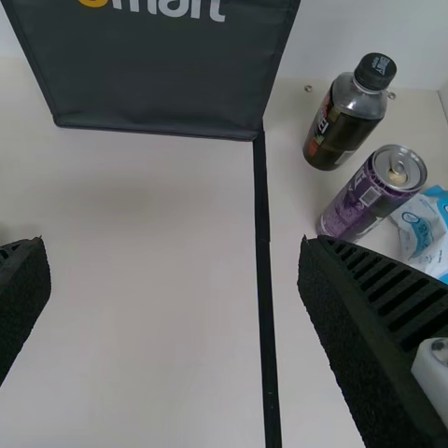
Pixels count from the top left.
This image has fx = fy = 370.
How wide should I open the fingers to get around the dark bottle?
[a] 0.03 m
[b] 0.15 m
[c] 0.07 m
[d] 0.01 m
-> c
Guess how far the purple can is from the lens.
[a] 0.37 m
[b] 0.61 m
[c] 1.01 m
[d] 0.22 m
-> a
Please estimate the real-world length of the dark bottle, taking its longest visible dimension.
[a] 0.16 m
[b] 1.27 m
[c] 0.64 m
[d] 0.32 m
-> a
distance camera the blue-white packet
[a] 0.26 m
[b] 0.43 m
[c] 0.16 m
[d] 0.09 m
-> b
